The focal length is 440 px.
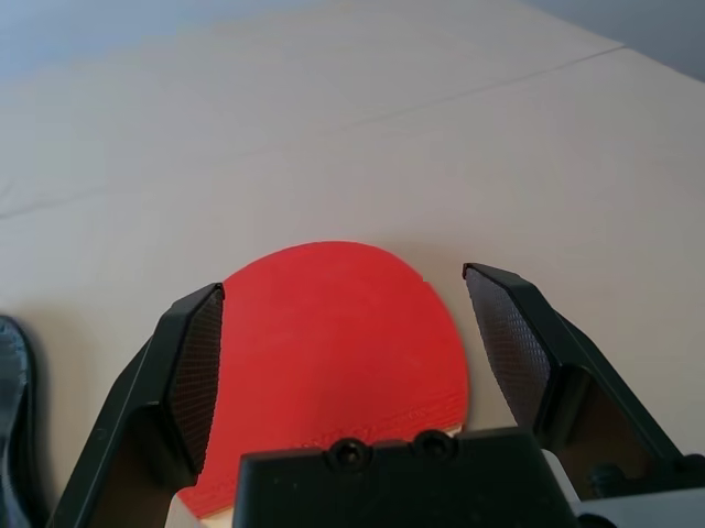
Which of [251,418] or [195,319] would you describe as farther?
[251,418]

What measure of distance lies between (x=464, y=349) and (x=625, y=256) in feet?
0.394

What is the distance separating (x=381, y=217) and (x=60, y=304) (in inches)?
8.80

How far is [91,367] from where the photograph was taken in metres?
0.245

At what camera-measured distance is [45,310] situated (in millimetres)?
281

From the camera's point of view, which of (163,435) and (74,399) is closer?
(163,435)

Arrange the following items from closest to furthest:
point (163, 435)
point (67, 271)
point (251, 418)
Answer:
point (163, 435) → point (251, 418) → point (67, 271)

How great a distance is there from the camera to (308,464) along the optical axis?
0.209ft

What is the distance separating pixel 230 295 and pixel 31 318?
0.442 feet

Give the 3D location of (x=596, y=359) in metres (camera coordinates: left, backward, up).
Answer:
(-0.049, -0.084, -0.019)

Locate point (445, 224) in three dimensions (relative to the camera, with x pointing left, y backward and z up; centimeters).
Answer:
(-6.7, -29.6, 2.6)

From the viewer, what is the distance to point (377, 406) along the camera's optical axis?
20.1 cm

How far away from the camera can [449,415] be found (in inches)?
7.68

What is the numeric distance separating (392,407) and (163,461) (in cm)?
12.9

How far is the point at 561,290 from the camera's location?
0.808 ft

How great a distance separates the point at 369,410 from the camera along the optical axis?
0.199m

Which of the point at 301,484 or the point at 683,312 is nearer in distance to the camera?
the point at 301,484

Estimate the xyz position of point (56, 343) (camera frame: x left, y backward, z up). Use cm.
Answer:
(17.6, -26.0, -4.9)

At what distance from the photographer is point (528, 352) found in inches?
3.71

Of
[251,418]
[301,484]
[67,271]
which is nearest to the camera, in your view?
[301,484]

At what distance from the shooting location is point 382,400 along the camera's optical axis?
20.2 cm

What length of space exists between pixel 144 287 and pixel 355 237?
144mm

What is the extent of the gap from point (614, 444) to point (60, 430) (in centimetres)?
24.8
